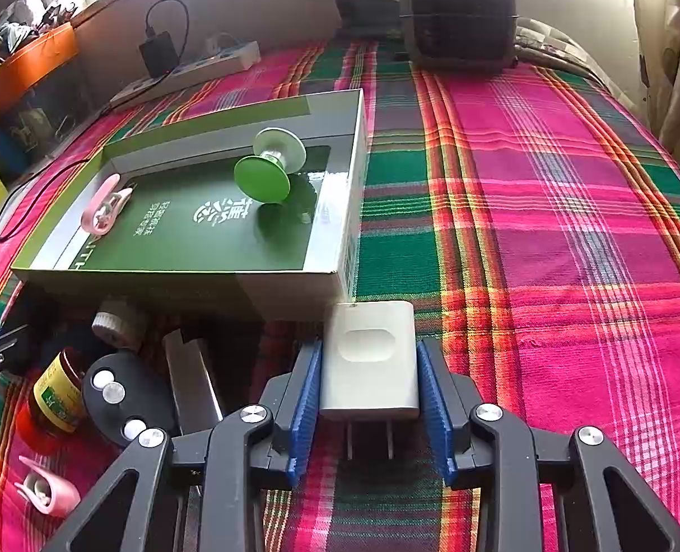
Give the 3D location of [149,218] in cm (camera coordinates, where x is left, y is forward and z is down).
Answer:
(13.4, 21.2, -3.8)

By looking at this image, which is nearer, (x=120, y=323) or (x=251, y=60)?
(x=120, y=323)

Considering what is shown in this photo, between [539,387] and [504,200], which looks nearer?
[539,387]

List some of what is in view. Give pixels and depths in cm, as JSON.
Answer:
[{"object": "white charger", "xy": [370, 362], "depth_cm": 11.0}]

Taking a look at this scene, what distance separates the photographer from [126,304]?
0.143 meters

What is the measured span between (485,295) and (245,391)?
4.22 inches

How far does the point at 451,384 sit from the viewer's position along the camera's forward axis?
0.291 feet

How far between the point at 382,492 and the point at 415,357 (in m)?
0.049

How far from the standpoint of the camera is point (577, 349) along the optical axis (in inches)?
4.49

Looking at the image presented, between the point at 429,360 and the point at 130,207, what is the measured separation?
24.0 centimetres

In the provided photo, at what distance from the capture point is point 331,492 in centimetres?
10.2

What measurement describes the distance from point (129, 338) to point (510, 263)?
0.591 feet

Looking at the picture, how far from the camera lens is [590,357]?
0.111m

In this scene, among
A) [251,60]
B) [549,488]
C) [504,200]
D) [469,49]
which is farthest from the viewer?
[251,60]

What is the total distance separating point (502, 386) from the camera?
11.4 centimetres

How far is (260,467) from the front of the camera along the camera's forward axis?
0.222 ft

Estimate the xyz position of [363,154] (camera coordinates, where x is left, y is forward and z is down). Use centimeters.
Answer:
(-1.3, 18.7, -6.9)

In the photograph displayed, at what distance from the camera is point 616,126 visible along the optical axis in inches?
8.13
